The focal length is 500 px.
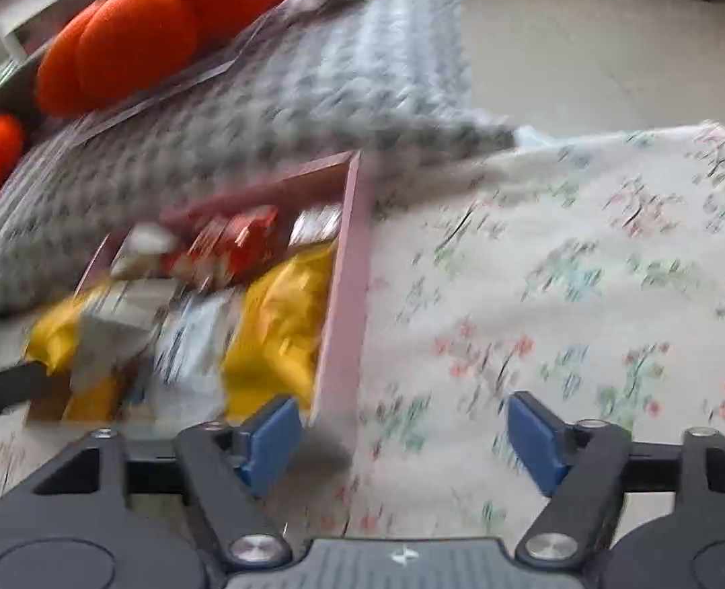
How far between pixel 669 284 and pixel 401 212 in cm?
18.9

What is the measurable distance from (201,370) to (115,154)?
1.035ft

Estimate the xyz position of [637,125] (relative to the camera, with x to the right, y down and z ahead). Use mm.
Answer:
(530, -330, 827)

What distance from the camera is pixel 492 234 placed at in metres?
0.311

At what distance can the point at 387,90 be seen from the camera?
37.2 cm

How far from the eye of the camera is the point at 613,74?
0.951 meters

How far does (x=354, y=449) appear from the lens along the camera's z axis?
248 mm

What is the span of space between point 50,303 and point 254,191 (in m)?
0.293

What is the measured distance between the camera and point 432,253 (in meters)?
0.318

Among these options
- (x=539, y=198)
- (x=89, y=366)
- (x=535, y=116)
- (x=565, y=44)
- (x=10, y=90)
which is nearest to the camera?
(x=89, y=366)

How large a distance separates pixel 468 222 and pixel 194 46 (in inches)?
13.14

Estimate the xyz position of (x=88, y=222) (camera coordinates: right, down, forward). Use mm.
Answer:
(-269, -69, 433)

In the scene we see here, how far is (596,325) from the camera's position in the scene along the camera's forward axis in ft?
0.800

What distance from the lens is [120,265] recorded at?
35.9 centimetres

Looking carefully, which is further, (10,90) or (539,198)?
(10,90)

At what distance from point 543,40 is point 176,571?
1.398m

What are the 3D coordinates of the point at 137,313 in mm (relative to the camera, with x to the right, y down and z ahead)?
(-134, 12, 276)

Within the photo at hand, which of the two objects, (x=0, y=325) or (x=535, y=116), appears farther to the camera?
(x=535, y=116)

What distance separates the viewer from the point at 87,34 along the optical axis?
41.2 centimetres

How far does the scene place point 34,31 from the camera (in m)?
1.353

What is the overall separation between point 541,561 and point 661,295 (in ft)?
0.774

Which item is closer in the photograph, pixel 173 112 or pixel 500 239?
pixel 500 239

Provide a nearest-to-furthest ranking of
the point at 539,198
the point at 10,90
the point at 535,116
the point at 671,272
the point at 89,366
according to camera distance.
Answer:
the point at 671,272 → the point at 89,366 → the point at 539,198 → the point at 10,90 → the point at 535,116
